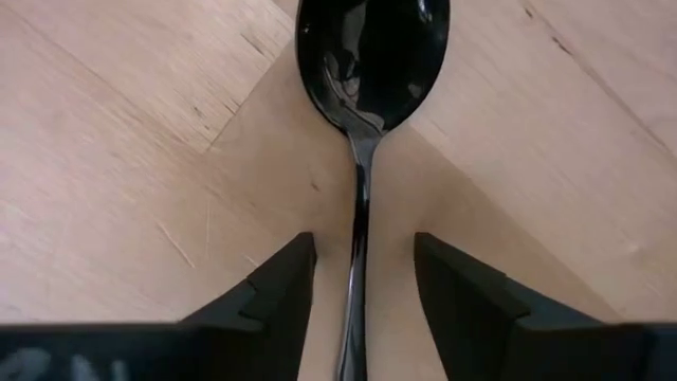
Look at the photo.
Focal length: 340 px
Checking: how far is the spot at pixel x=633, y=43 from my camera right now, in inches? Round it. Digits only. 4
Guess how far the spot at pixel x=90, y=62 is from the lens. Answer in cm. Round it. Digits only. 8
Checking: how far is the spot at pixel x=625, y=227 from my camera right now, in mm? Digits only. 106
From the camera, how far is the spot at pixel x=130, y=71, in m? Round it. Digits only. 0.09
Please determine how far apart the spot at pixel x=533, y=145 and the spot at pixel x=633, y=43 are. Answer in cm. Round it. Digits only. 4
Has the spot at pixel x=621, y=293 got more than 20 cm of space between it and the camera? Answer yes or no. no
